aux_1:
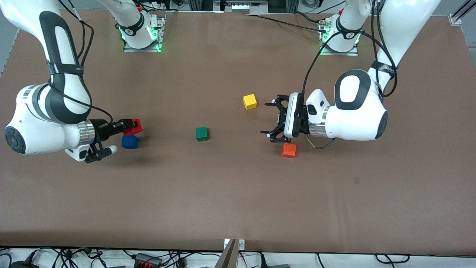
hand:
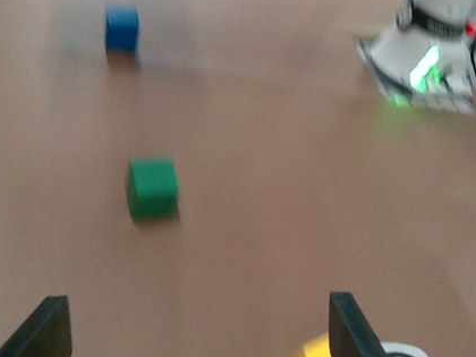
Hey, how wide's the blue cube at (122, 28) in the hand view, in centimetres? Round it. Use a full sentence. The real-world width of the blue cube at (122, 28) in the hand view is close to 5 centimetres.
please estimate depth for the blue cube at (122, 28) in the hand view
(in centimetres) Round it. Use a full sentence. From where the picture was taken, the blue cube at (122, 28) in the hand view is about 66 centimetres away.
